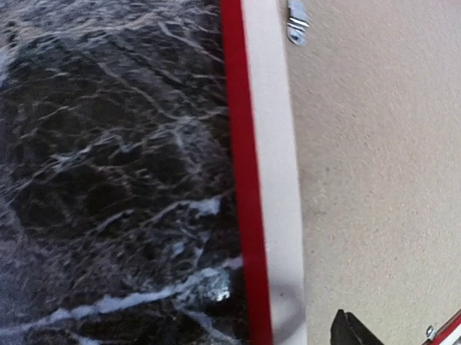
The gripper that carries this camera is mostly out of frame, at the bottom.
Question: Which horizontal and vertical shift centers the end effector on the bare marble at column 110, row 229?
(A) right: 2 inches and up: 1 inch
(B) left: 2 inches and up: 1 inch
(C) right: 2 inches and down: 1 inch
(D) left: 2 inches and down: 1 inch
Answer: B

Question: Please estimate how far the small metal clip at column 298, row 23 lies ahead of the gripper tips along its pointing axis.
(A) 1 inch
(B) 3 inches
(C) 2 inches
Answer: B

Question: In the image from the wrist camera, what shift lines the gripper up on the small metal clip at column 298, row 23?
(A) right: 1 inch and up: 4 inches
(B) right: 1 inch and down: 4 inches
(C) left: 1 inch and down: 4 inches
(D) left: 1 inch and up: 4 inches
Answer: A

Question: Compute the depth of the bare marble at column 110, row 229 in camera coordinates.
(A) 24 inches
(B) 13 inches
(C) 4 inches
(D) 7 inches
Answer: C

